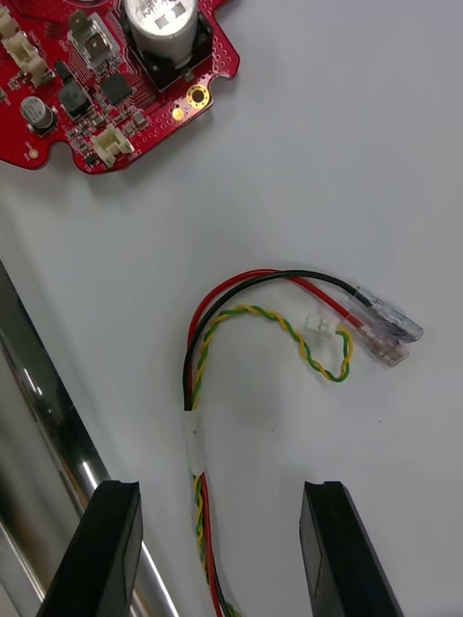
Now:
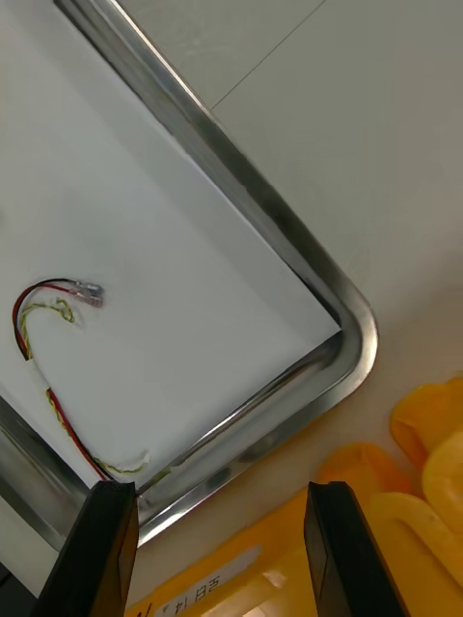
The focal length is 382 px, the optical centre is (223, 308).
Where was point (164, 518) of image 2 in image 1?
out of view
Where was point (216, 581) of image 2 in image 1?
out of view
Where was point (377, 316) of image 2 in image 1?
out of view
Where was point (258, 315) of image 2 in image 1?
out of view
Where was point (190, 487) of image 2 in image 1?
out of view
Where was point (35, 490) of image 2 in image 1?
out of view
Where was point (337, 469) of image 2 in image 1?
out of view
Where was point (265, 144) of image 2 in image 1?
out of view
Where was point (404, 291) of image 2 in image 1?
out of view
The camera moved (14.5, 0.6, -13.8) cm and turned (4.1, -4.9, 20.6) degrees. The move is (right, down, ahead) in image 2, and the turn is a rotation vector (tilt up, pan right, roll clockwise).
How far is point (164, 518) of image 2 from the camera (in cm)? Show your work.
Match in image 1: out of view, so can't triangulate
Estimated depth ≈ 24.1 cm
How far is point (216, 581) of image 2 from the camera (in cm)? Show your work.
Match in image 1: out of view, so can't triangulate
Estimated depth ≈ 23.5 cm
